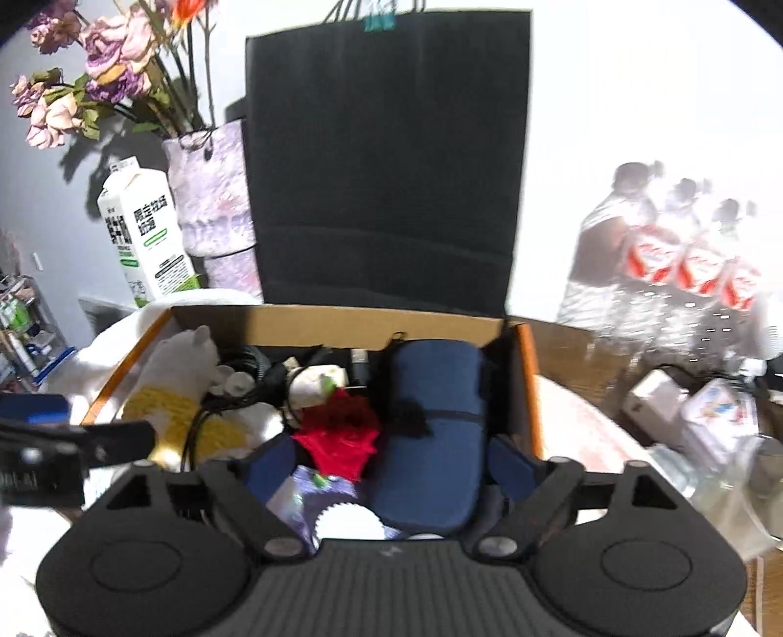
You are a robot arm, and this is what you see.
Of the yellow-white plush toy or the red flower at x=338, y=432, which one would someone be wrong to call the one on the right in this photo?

the yellow-white plush toy

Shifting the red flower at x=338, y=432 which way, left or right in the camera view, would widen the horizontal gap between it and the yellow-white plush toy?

right

